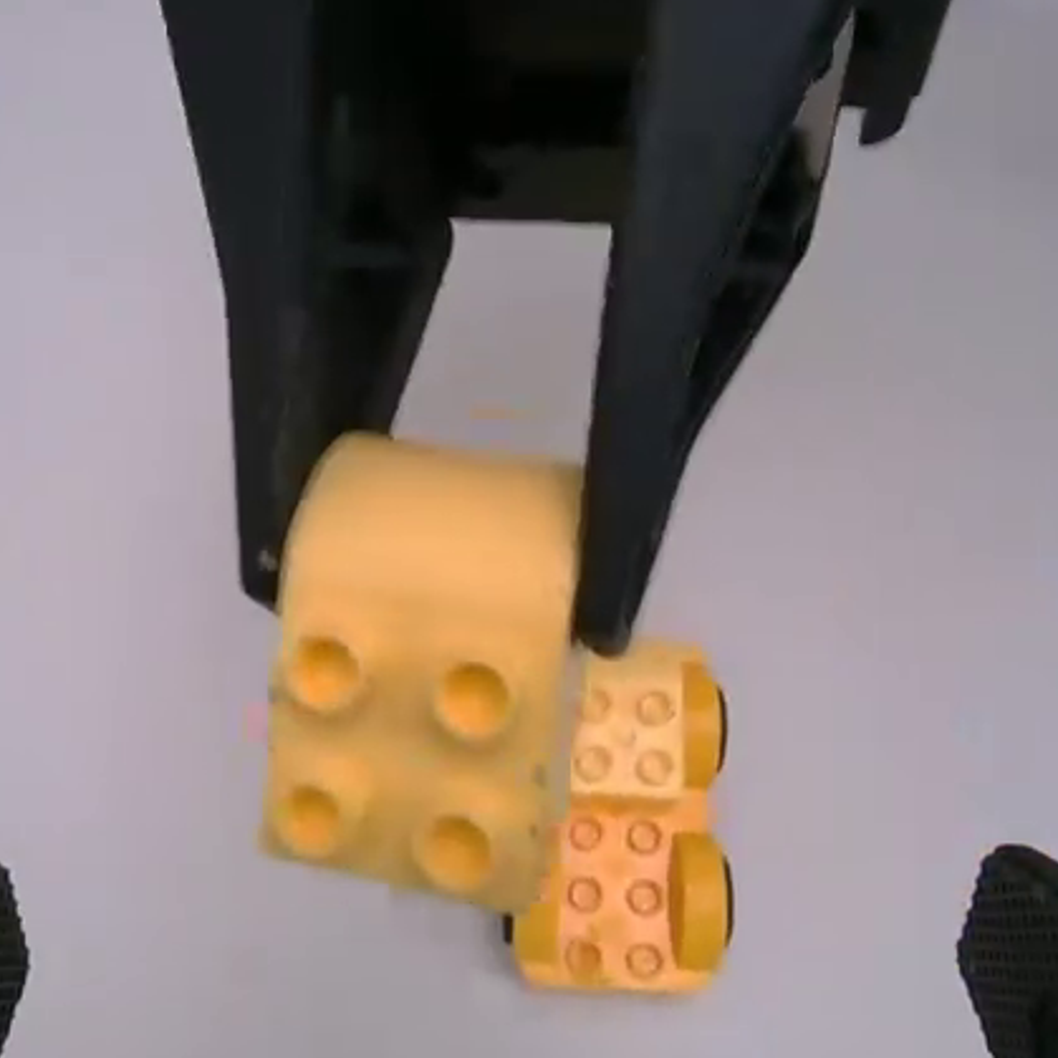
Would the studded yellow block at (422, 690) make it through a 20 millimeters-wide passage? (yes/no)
no
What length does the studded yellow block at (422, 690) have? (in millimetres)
about 48 millimeters
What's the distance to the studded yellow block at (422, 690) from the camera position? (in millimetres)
about 102 millimeters
